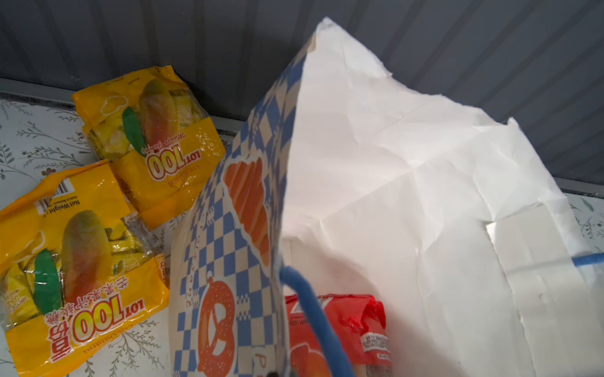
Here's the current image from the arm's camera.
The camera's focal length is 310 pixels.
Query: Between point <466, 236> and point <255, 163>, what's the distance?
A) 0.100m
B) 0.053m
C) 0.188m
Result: C
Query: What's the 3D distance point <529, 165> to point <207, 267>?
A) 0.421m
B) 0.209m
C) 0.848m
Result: B
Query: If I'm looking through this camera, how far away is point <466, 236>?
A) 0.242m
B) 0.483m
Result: A
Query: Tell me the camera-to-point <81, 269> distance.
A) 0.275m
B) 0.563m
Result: A
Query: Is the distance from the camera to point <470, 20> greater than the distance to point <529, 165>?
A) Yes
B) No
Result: A
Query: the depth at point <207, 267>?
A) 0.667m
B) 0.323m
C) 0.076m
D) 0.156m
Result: D
